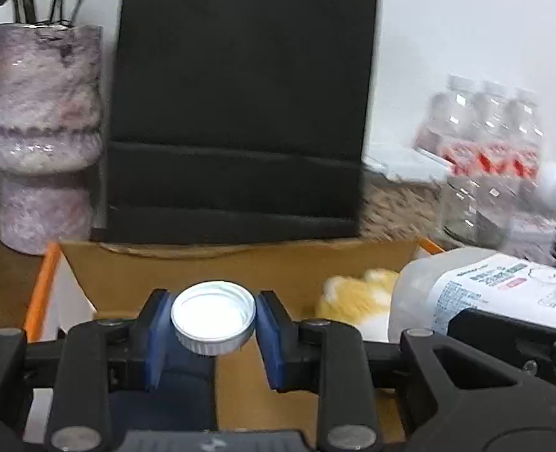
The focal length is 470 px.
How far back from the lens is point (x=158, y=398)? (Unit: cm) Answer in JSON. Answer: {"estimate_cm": 25.9}
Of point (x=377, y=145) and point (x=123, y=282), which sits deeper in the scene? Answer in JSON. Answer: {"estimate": "point (x=377, y=145)"}
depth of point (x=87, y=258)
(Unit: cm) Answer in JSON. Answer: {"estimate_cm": 35.0}
